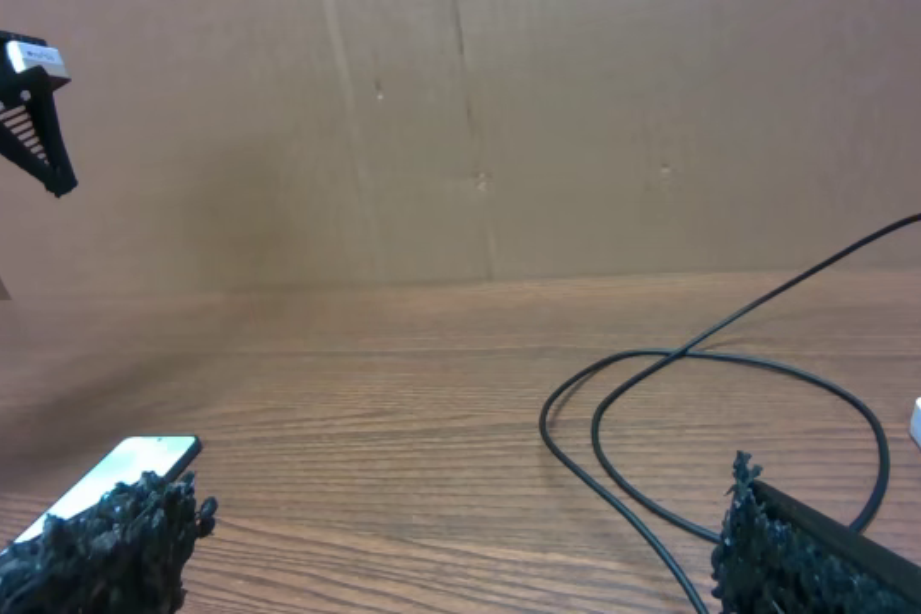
How much more forward travel do the fingers need to be level with the phone?
Options: 26.5 centimeters | 10.2 centimeters | 16.5 centimeters
26.5 centimeters

How far does the phone sit to either side of the jaws?
Options: 23.4 centimeters left | 23.4 centimeters right
23.4 centimeters left

